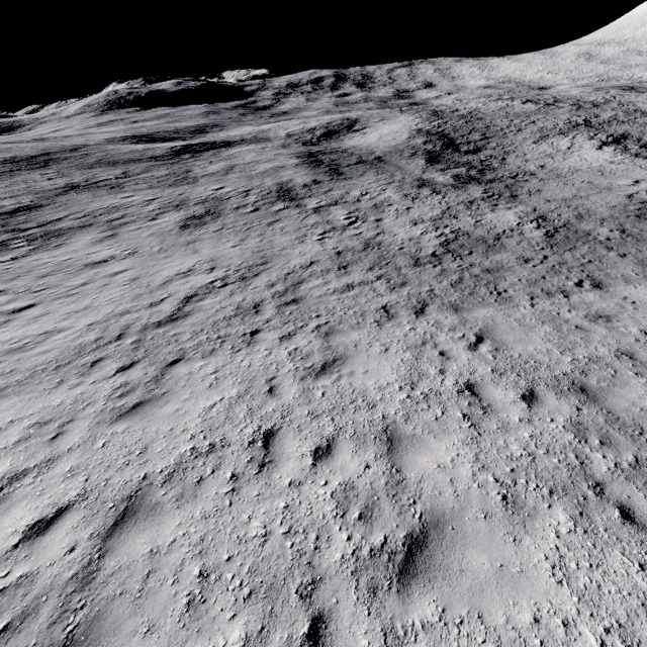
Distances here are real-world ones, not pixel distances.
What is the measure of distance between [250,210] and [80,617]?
22.5m

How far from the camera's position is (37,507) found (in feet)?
15.8

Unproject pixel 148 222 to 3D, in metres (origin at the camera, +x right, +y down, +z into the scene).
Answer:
(-11.91, -6.83, 21.97)

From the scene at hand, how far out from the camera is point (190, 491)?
487cm

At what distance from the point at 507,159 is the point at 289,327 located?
37.0m

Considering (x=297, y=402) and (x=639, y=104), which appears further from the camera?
(x=639, y=104)

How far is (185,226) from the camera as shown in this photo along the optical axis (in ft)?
67.9

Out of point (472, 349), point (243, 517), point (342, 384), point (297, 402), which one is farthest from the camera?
point (472, 349)

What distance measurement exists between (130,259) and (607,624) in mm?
19285

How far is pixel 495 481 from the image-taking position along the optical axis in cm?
468

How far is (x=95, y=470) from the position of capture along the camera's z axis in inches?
211

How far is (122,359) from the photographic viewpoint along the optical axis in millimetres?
8555

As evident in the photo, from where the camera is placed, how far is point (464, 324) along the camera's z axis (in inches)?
359

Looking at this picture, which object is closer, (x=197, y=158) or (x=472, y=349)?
(x=472, y=349)

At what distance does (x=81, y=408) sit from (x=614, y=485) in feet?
31.2

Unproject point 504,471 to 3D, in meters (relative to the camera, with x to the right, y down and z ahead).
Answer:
(2.70, 2.20, 4.81)

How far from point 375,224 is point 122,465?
17.1 metres

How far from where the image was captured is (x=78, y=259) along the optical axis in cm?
1691

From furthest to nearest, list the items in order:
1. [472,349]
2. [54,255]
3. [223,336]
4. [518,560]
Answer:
[54,255], [223,336], [472,349], [518,560]

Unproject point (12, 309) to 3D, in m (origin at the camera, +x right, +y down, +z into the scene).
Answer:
(-11.64, -0.51, 12.11)

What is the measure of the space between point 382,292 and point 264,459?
7490 mm

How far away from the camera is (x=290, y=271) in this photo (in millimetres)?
13625

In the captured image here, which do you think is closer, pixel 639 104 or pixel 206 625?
pixel 206 625
